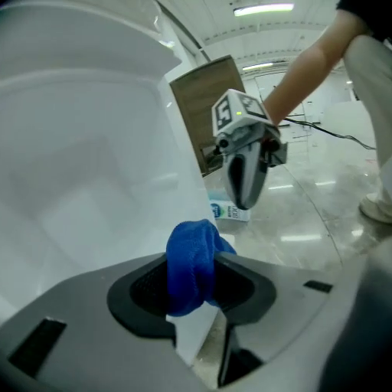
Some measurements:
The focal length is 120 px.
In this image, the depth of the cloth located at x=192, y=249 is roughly 9 centimetres.
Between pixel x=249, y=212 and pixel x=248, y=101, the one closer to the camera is pixel x=248, y=101.
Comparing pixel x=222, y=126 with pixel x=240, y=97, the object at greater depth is pixel x=222, y=126.
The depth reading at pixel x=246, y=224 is 33 centimetres.
